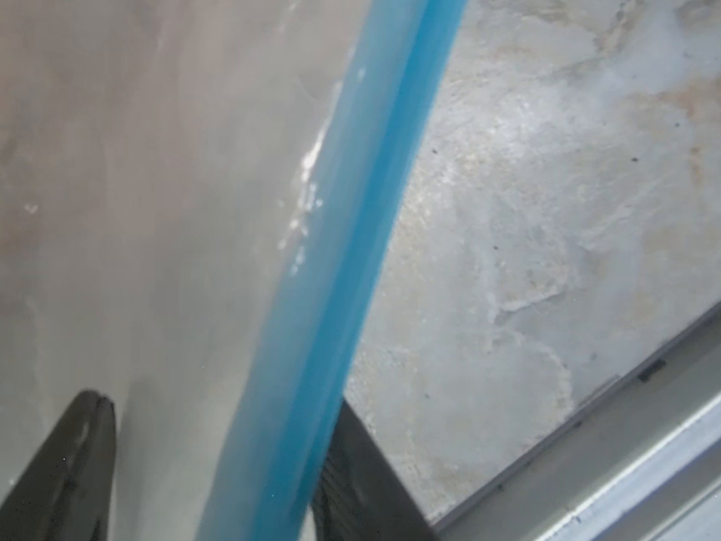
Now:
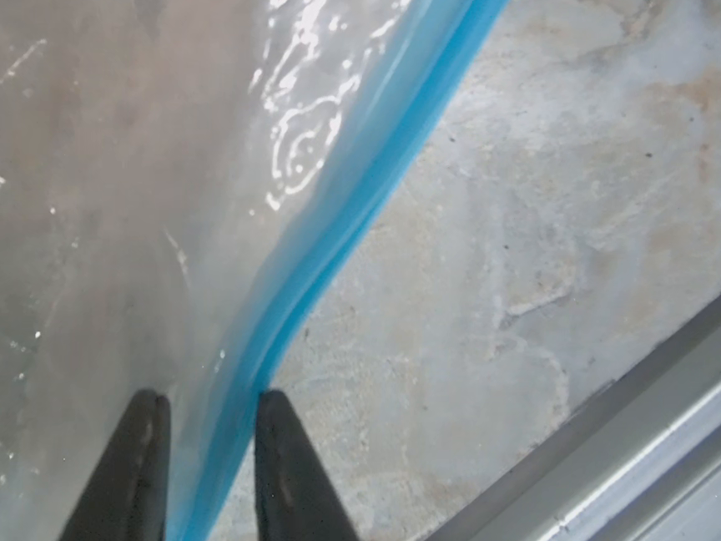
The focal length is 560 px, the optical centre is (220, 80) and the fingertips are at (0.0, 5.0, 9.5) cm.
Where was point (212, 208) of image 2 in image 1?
[223, 223]
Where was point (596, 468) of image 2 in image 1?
[607, 462]
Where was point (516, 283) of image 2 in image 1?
[509, 281]
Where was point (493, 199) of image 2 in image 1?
[479, 203]
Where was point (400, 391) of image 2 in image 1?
[403, 380]
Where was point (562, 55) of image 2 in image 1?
[537, 71]
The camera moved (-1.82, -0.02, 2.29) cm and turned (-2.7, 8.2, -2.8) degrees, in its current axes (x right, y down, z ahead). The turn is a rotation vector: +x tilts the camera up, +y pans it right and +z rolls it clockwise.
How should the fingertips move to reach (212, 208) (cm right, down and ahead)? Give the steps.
In image 1: (223, 223)
Lens distortion: small
Without the rotation = (223, 223) rotated by (2.7, -8.2, 2.8) degrees = (136, 195)
Parallax in x = 136 − 212 = -76 px
Pixels from centre = 136 − 220 = -84 px
Depth = (focal length × move right − pixels from centre × move ahead) / parallax = (560 × (-1.82) − (-84) × 2.29) / (-76) = (-1019.2 − (-192.36)) / (-76) = -826.84 / (-76) = 10.9 cm
Right of the camera ≈ -0.2 cm
Down from the camera ≈ 2.3 cm
Offset = (right, down, depth) − fingertips = (-0.2, 2.3, 10.9) − (0.0, 5.0, 9.5) = (-0.2, -2.7, 1.4) cm
Between the fingers? no
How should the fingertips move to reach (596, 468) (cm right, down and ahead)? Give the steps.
In image 1: (607, 462)
Lens distortion: small
Without the rotation = (607, 462) rotated by (2.7, -8.2, 2.8) degrees = (474, 411)
Parallax in x = 474 − 596 = -122 px
Pixels from centre = 474 − 220 = 254 px
Depth = (focal length × move right − pixels from centre × move ahead) / parallax = (560 × (-1.82) − 254 × 2.29) / (-122) = (-1019.2 − 581.66) / (-122) = -1600.86 / (-122) = 13.1 cm
Right of the camera ≈ 8.8 cm
Down from the camera ≈ 8.5 cm
Offset = (right, down, depth) − fingertips = (8.8, 8.5, 13.1) − (0.0, 5.0, 9.5) = (8.8, 3.5, 3.6) cm
Between the fingers? no
